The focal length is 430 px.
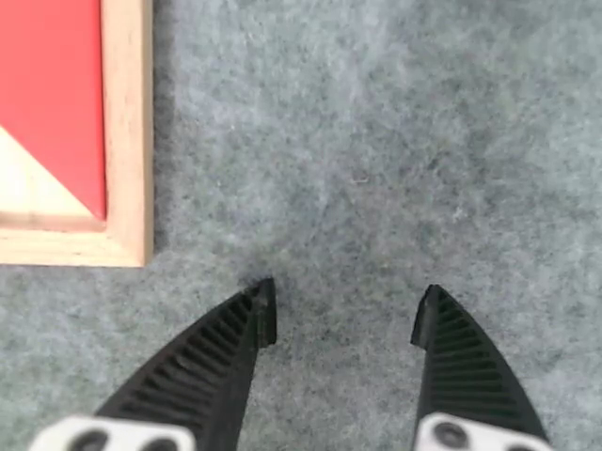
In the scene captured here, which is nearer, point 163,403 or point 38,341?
point 163,403

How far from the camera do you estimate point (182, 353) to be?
93mm

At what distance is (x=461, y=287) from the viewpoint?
0.129 meters

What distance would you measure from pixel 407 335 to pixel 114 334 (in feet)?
0.284

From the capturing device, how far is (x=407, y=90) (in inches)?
4.65

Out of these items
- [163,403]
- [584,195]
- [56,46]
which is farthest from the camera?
[584,195]

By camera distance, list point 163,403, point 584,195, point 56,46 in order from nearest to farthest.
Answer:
point 163,403, point 56,46, point 584,195

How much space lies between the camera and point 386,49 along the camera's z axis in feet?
0.382

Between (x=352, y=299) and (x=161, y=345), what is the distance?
5.8 cm

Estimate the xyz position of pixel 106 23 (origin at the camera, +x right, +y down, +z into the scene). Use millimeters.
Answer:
(-47, -49, 107)

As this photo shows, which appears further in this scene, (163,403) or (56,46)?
(56,46)

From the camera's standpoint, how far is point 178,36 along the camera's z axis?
4.46 inches

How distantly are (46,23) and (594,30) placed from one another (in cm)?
14.6

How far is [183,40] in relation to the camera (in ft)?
0.373

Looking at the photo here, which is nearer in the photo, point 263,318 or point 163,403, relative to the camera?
point 163,403

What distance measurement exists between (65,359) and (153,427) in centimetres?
6.7

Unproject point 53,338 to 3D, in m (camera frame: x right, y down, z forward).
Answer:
(-0.070, 0.034, 0.123)

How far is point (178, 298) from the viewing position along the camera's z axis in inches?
4.87

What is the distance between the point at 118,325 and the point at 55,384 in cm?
2.6

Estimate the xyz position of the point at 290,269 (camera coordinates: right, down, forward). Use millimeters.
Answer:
(-2, 14, 124)

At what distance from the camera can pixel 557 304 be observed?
5.20 inches

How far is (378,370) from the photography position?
131 millimetres

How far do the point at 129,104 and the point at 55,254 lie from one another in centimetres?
4.4
